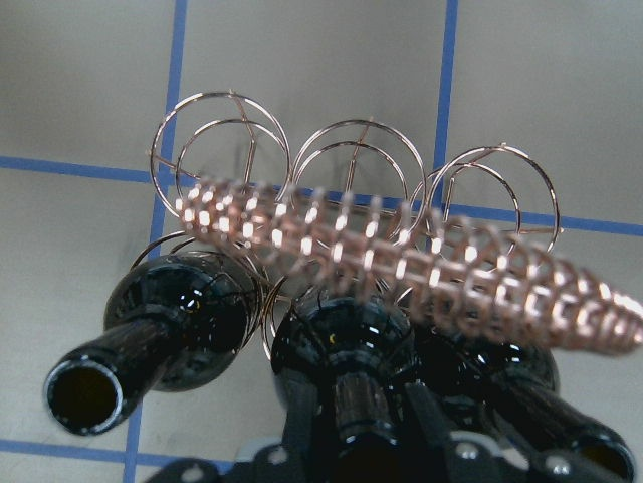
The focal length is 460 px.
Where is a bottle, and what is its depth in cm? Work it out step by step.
Position in the image: (182, 312)
Opposite edges: (106, 310), (202, 384)
Apparent size = sqrt((202 - 106)^2 + (384 - 310)^2) = 121 px
Real size ≈ 6.1 cm
Distance = focal length * real size / apparent size = 460 * 6.1 / 121 = 23.2 cm
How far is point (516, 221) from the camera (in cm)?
40.4
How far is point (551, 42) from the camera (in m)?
0.41
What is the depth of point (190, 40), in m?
0.40
